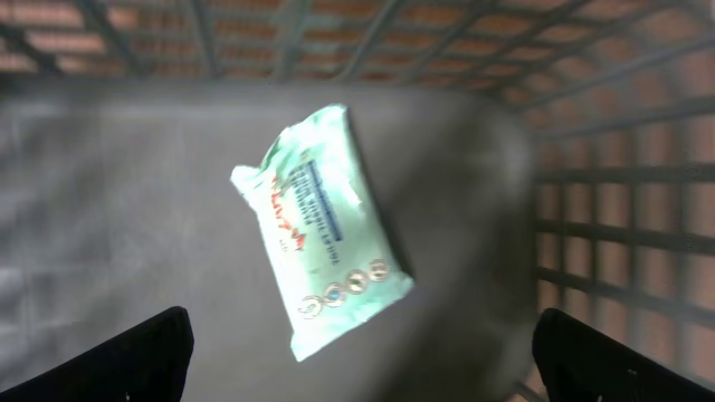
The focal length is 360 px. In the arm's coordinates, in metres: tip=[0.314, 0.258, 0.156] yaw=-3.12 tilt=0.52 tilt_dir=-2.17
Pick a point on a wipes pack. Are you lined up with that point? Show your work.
Wipes pack: at (321, 228)
Going straight down, the gripper lands at: (291, 248)
Offset right in the picture ≈ 0.018 m
Offset up in the picture ≈ 0.012 m
Picture right, in the arm's axes = (cos(yaw), sin(yaw)) = (cos(-3.12), sin(-3.12)) = (-1.000, -0.022)
Picture up, in the arm's axes = (-sin(yaw), cos(yaw)) = (0.022, -1.000)
Move = offset right × picture right + offset up × picture up = 0.018 × (-1.000, -0.022) + 0.012 × (0.022, -1.000) = (-0.018, -0.012) m
Goal = tip + move = (0.314, 0.258) + (-0.018, -0.012) = (0.296, 0.246) m
Length of the move = √((-0.018)² + (-0.012)²) = 0.022 m
Lined up (within 0.02 m)? 0.022 ≥ 0.02, so no
